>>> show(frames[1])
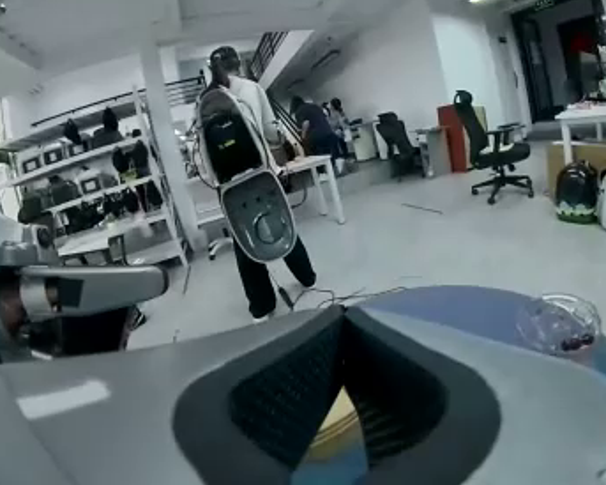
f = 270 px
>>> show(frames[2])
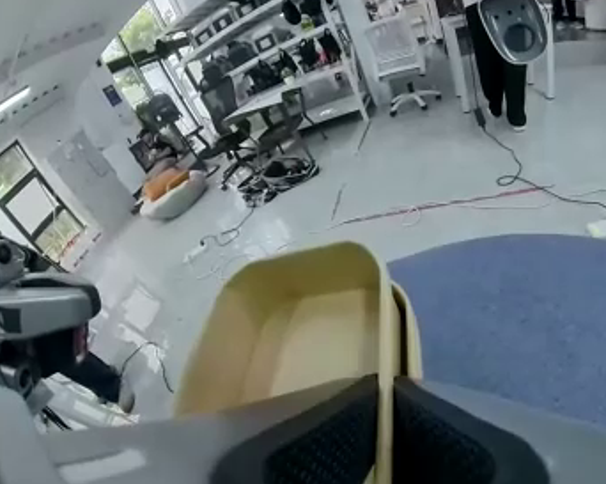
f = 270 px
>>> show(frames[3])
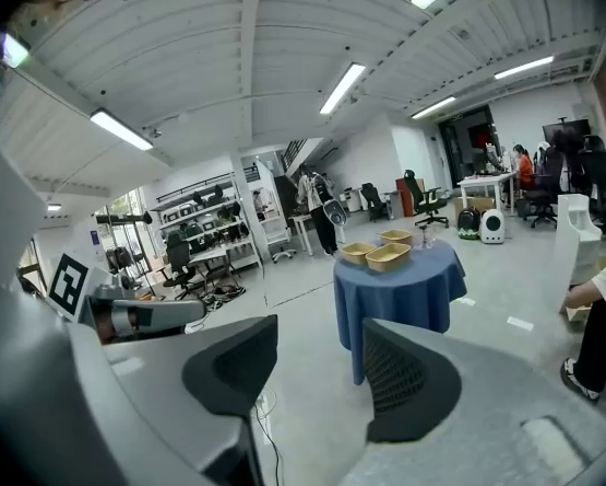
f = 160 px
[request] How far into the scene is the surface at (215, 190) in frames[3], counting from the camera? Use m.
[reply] 2.88 m.
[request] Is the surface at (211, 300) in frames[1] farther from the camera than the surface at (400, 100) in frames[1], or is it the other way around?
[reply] The surface at (400, 100) in frames[1].
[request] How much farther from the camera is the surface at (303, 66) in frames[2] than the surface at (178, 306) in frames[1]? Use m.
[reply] 0.34 m.
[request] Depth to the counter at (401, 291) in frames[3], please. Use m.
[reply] 0.42 m.
